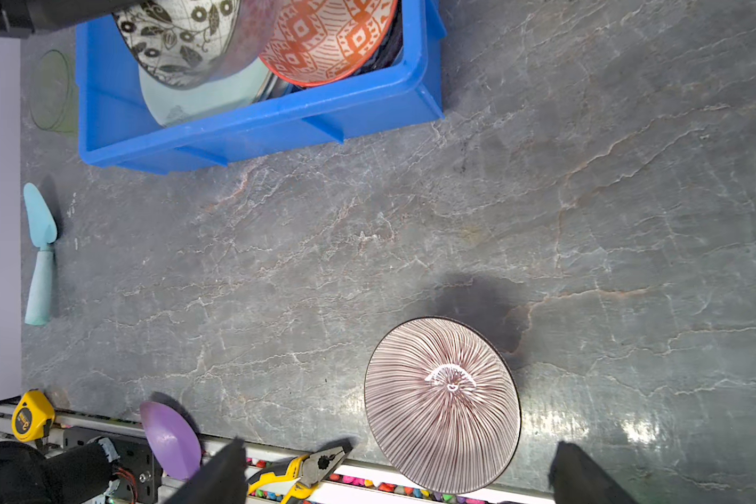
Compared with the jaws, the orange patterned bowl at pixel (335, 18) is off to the left.
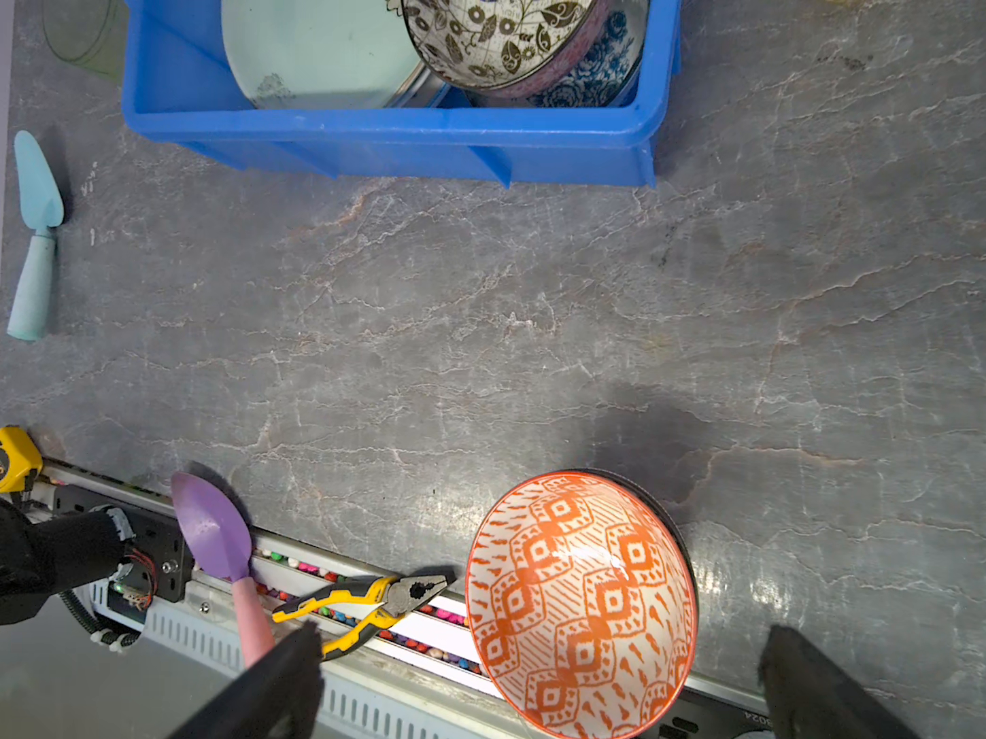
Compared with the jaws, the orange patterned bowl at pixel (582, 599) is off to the right.
